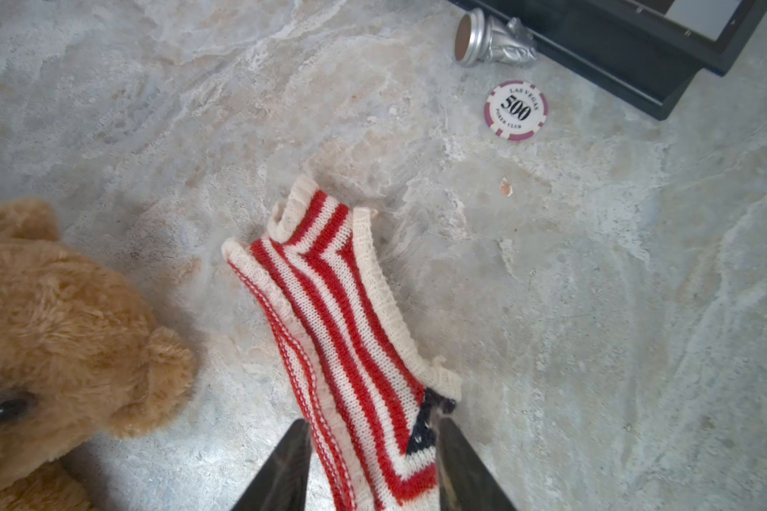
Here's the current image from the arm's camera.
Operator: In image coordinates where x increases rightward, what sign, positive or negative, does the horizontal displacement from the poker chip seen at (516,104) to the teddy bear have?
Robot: negative
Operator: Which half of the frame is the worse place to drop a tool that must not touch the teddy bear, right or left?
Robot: left
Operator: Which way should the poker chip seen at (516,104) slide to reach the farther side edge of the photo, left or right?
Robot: left
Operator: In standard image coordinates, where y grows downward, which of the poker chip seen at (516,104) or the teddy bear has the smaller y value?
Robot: the poker chip
